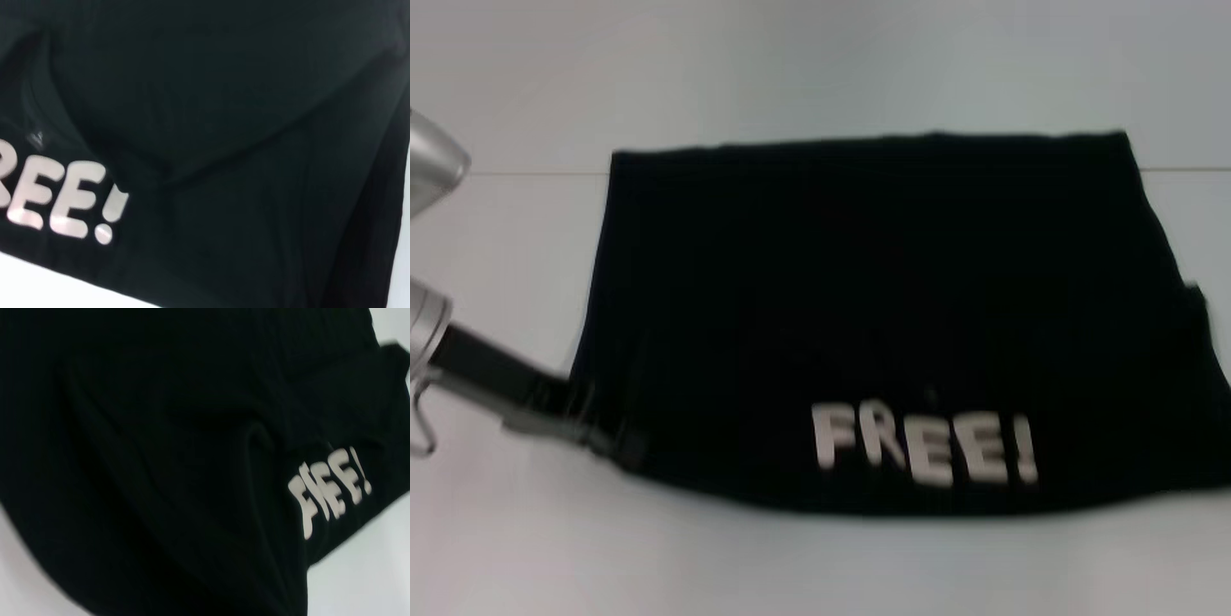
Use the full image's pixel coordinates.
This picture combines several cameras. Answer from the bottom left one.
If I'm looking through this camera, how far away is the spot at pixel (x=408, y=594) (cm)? 42.8
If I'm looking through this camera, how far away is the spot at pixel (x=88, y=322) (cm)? 25.1
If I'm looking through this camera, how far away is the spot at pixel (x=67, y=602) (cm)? 20.5
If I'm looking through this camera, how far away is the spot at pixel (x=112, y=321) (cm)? 26.2
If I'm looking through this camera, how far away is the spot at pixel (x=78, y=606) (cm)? 20.9
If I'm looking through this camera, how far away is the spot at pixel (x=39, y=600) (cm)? 19.7
